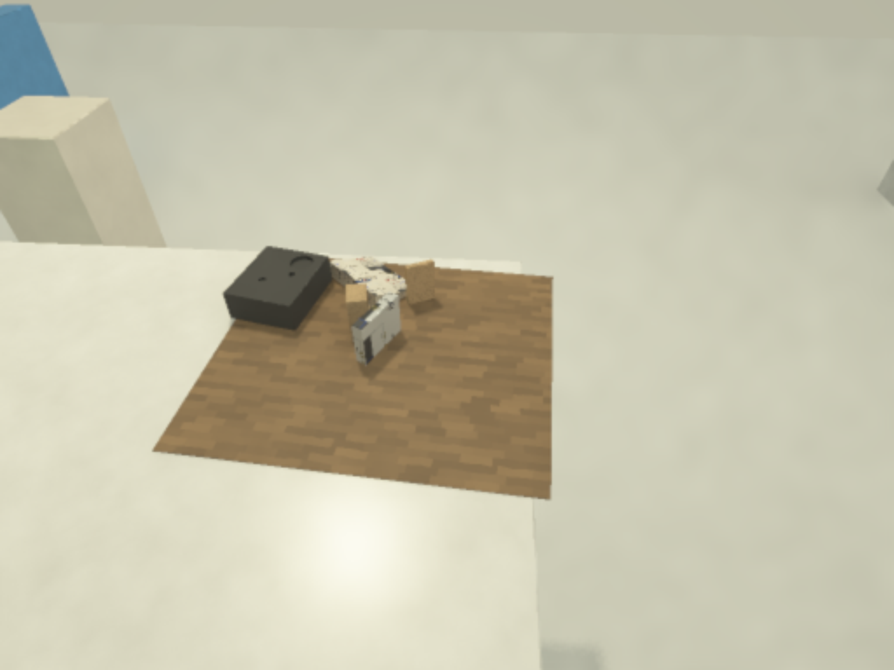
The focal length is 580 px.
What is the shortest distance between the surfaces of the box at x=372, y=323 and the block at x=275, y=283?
9.7 centimetres.
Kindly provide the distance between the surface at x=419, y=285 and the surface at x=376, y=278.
7.0 centimetres.
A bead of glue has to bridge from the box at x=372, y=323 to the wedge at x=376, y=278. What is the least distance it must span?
3.6 centimetres.
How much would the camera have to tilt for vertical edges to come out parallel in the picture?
42°.
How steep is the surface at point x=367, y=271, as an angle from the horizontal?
20°.
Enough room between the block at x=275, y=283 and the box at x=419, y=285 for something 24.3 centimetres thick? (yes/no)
No.
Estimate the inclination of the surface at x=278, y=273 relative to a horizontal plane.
0°.
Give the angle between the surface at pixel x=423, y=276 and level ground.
90°.
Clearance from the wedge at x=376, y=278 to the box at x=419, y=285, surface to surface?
1.0 centimetres.
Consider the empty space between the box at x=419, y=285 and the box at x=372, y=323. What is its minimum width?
4.6 centimetres.
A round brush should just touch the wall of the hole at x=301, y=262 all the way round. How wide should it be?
3.0 centimetres.
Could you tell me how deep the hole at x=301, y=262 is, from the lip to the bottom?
0.6 centimetres.
